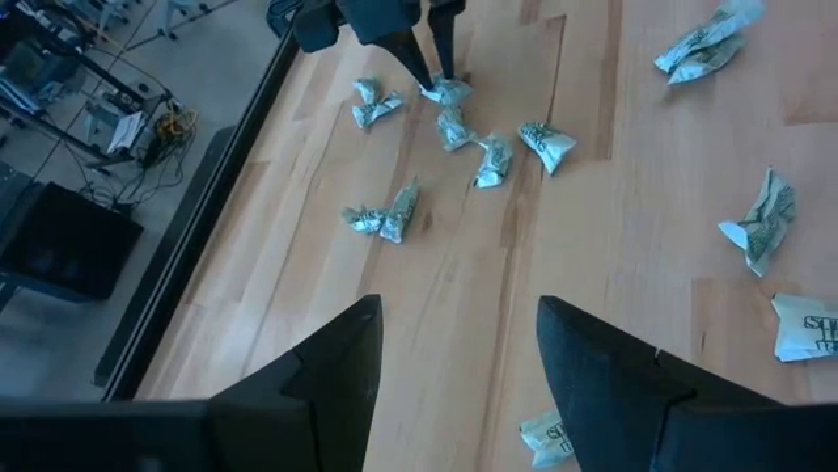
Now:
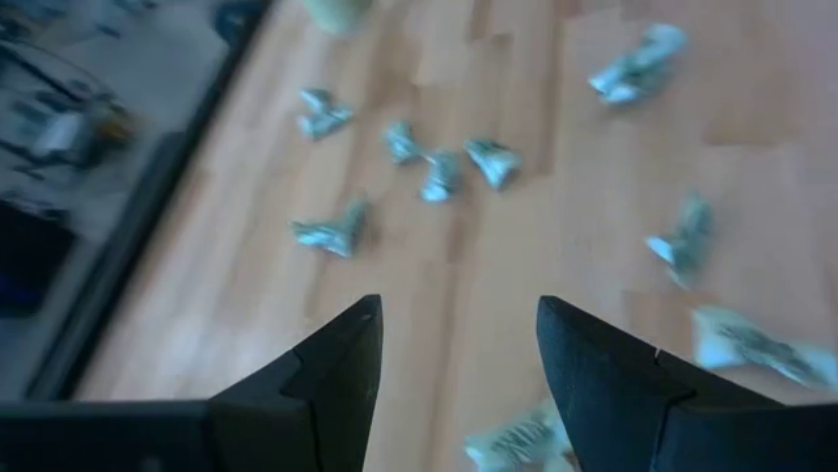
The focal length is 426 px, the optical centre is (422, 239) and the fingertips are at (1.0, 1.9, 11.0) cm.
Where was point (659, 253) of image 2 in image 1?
[732, 238]
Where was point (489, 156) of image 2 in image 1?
[543, 141]
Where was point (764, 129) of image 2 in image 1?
out of view
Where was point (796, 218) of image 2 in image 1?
out of view
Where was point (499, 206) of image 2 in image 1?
[555, 191]
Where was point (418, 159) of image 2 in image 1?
[470, 145]
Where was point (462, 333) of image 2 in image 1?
[518, 319]
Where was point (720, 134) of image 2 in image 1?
[803, 109]
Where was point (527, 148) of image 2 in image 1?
[583, 132]
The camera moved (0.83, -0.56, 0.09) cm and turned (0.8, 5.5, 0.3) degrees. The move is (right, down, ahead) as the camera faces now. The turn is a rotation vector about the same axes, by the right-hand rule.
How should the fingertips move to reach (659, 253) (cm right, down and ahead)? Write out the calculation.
Match in image 1: (732, 238)
Lens distortion: small
With the camera's turn undone = (732, 238) rotated by (-0.8, -5.5, -0.3) degrees = (673, 242)
Parallax in x = 673 - 659 = 14 px
Pixels from centre = 673 - 422 = 251 px
Depth = (focal length * move right - pixels from centre * move ahead) / parallax = (426 * 0.83 - 251 * 0.09) / 14 = (353.58 - 22.59) / 14 = 330.99 / 14 = 23.6 cm
Right of the camera: about 13.3 cm
Down from the camera: about 0.8 cm
From the fingertips = (right, down, depth) - fingertips = (13.3, 0.8, 23.6) - (1.0, 1.9, 11.0) = (12.3, -1.1, 12.6) cm
Between the fingers? no
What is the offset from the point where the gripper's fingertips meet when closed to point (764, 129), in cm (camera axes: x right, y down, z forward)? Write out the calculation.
Match in image 1: out of view, so can't triangulate
Depth by eye: about 24.2 cm
Right of the camera: about 19.7 cm
Down from the camera: about -6.4 cm
From the fingertips = (right, down, depth) - fingertips = (19.7, -6.4, 24.2) - (1.0, 1.9, 11.0) = (18.7, -8.3, 13.2) cm
Between the fingers? no
